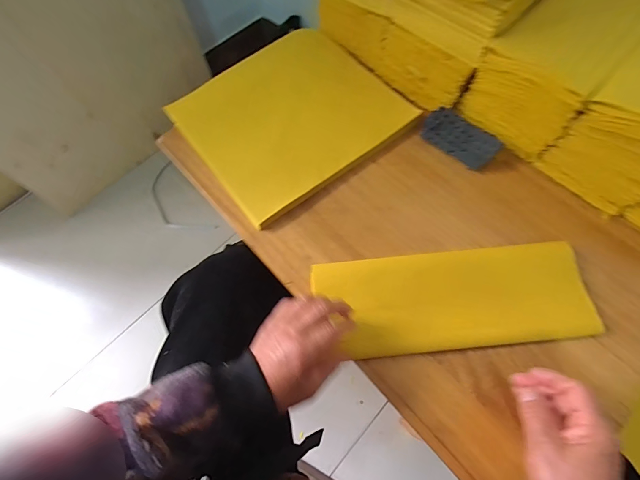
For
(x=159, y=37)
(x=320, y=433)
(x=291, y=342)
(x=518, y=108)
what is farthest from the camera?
(x=159, y=37)

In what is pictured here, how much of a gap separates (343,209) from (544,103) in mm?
277

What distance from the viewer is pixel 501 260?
15.69 inches

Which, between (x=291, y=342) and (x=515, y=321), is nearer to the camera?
(x=291, y=342)

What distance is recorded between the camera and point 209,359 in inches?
15.44

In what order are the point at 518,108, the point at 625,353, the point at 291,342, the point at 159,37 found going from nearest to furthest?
1. the point at 291,342
2. the point at 625,353
3. the point at 518,108
4. the point at 159,37

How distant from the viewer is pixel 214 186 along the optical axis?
47.3 centimetres

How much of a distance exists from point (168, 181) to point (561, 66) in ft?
3.23

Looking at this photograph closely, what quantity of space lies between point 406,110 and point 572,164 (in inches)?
9.16

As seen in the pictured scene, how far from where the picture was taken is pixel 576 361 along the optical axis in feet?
1.19

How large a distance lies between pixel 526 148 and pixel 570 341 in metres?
0.26

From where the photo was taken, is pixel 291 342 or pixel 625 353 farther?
pixel 625 353

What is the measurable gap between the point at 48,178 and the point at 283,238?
864 mm

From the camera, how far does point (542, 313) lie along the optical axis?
38.0cm

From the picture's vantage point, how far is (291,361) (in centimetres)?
30.0

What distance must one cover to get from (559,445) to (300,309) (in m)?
0.24

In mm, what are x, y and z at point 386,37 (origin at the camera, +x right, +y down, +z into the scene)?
(101, -306, 504)

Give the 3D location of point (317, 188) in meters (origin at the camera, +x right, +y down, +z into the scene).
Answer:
(-0.004, -0.072, 0.469)

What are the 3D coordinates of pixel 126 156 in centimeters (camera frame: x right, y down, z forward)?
(-58.2, -25.1, 100.1)

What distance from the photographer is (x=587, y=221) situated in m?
0.43

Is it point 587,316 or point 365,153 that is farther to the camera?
point 365,153

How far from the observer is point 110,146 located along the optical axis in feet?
3.12

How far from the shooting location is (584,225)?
422mm
